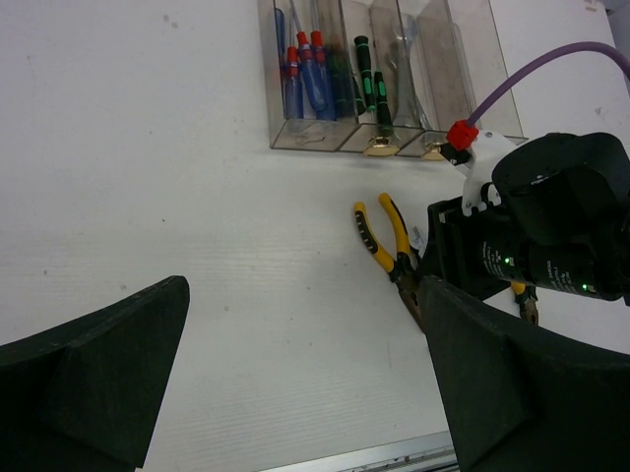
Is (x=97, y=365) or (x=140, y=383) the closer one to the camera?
(x=97, y=365)

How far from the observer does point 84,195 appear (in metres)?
0.34

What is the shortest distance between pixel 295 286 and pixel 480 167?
20.5cm

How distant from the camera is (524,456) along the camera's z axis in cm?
7.7

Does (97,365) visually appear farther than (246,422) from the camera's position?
No

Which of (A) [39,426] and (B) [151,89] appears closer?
(A) [39,426]

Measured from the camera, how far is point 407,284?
0.42m

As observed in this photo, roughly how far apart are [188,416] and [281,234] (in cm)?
18.8

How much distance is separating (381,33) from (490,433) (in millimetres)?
517

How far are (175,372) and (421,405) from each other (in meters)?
0.26

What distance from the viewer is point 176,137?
0.38m

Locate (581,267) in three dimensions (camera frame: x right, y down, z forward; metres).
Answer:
(0.174, 0.018, 0.250)

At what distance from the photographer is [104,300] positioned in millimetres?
328

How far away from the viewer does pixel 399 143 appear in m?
0.43

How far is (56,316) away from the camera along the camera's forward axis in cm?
31.3

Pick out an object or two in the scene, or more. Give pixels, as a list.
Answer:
- bins (463, 59)

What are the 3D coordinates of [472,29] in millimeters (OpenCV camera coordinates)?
(217, -298, 534)

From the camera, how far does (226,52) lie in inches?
16.57
